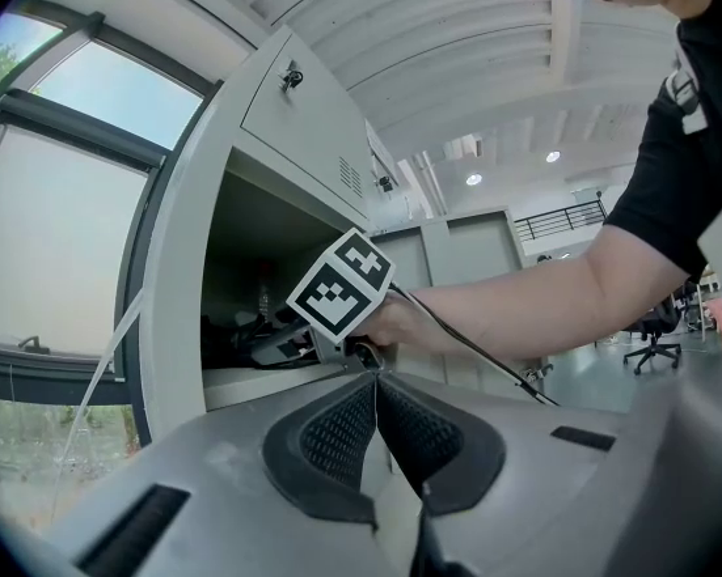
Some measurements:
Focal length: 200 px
farther-by the point at <287, 254> vs the point at <476, 220>	6.0 inches
the point at <402, 266> distance to camera	12.7 inches
depth diff the point at <446, 272> - the point at <207, 194>	6.6 inches
range to the point at <274, 367>	9.2 inches
the point at <379, 359> distance to camera	9.4 inches
